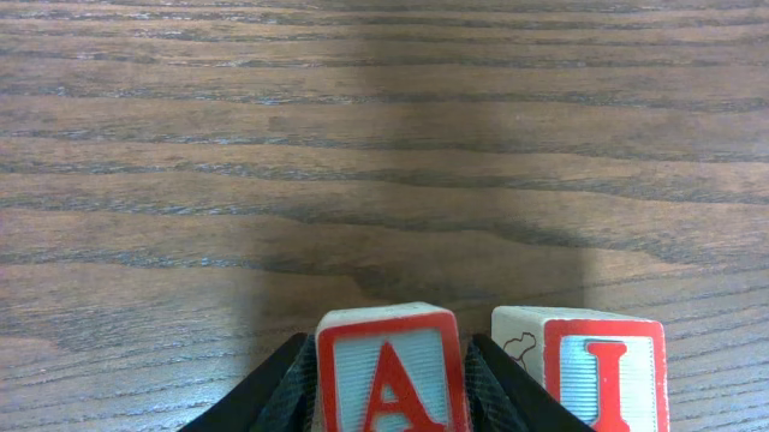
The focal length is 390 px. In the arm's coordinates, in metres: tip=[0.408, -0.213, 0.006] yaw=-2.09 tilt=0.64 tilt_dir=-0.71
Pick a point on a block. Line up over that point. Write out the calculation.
Block: at (388, 347)
Going straight down, the gripper lands at: (383, 355)
Gap right in the image ≈ 0.000 m
Gap up in the image ≈ 0.004 m
Image right, in the arm's axes = (cos(yaw), sin(yaw)) = (cos(-2.09), sin(-2.09)) = (-0.496, -0.868)
Image up, in the arm's axes = (-sin(yaw), cos(yaw)) = (0.868, -0.496)
Move = gap right × image right + gap up × image up = 0.000 × (-0.496, -0.868) + 0.004 × (0.868, -0.496) = (0.003, -0.002) m
Goal = tip + move = (0.408, -0.213) + (0.003, -0.002) = (0.411, -0.215) m
Length of the move = √(0.003² + (-0.002)²) = 0.004 m
Lined up to begin with (within 0.02 m)? 0.004 < 0.02, so yes
